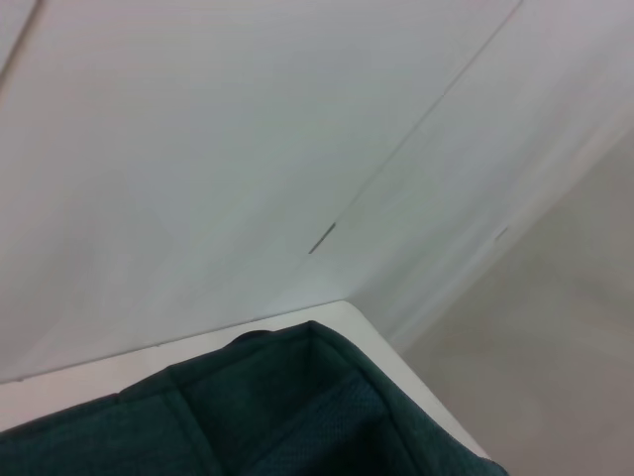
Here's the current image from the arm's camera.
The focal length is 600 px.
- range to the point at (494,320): 170.2 cm
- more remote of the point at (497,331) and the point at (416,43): the point at (497,331)
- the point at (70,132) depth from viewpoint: 29.1 cm
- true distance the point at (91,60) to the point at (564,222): 153.6 cm
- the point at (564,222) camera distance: 160.1 cm
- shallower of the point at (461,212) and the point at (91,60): the point at (91,60)
